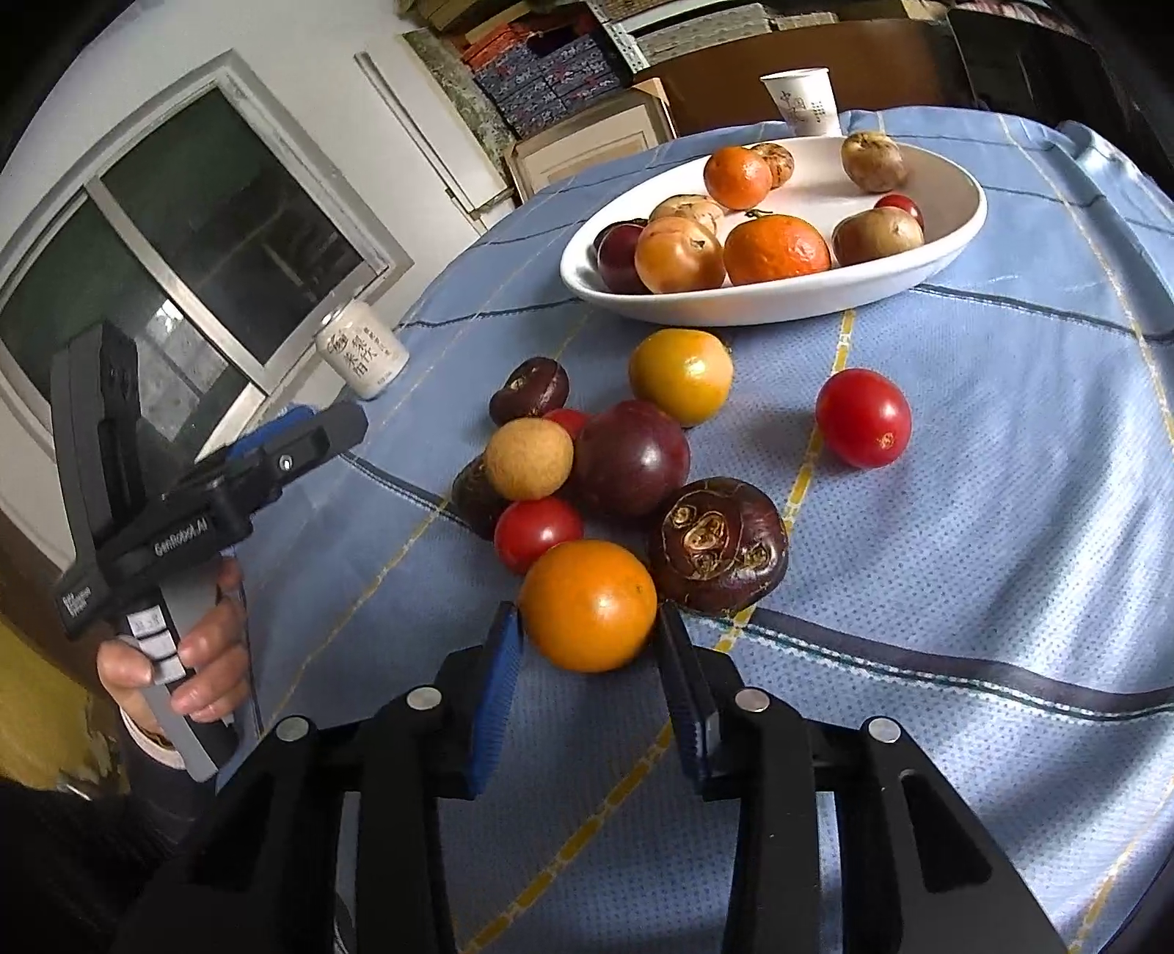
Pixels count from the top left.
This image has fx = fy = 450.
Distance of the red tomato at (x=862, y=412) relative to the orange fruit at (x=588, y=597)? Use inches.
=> Somewhere around 3.6 in.
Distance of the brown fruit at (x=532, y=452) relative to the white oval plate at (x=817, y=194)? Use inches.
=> Somewhere around 10.8 in.
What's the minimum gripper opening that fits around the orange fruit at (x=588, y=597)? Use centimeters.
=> It measures about 3.5 cm.
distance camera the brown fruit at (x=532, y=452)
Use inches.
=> 5.5 in, roughly.
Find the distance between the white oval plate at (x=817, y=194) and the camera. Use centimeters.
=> Approximately 22.8 cm.
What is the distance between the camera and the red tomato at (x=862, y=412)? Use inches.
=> Roughly 4.3 in.
